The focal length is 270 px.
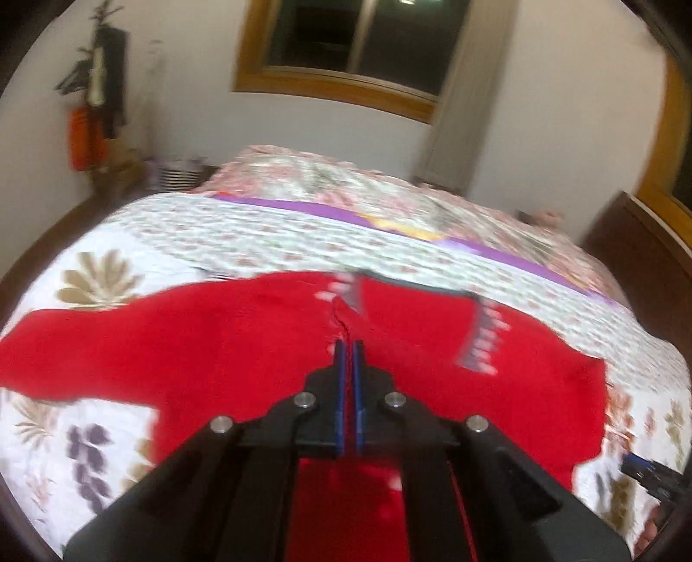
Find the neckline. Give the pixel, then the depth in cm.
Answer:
[476,333], 27.9 cm

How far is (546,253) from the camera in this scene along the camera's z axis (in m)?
0.960

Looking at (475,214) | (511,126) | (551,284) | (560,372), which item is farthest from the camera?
(511,126)

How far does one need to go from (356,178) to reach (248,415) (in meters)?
1.068

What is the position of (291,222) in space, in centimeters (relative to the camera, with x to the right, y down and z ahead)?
(-8.1, -8.9, 37.1)

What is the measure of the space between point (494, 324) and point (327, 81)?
1.772 meters

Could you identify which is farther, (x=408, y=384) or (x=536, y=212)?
(x=536, y=212)

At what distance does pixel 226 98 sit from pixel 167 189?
0.818m

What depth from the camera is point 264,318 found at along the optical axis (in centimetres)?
25.9

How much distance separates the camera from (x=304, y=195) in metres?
0.909

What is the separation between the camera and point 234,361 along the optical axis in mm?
220

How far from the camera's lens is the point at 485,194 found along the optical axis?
1630 millimetres

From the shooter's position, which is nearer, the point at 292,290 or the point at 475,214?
the point at 292,290

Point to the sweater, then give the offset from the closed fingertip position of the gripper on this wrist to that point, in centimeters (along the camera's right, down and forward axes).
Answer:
(173, 346), offset (-16.3, 2.4, 7.6)

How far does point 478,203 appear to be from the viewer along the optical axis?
168.5cm

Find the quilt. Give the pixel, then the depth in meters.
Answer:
[303, 233], 0.358 meters

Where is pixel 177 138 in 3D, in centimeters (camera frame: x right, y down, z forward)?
(-142.3, -122.5, 164.1)

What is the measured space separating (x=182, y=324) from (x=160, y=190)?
2.104 m

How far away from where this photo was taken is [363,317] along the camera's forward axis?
0.282 meters

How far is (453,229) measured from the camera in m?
0.957
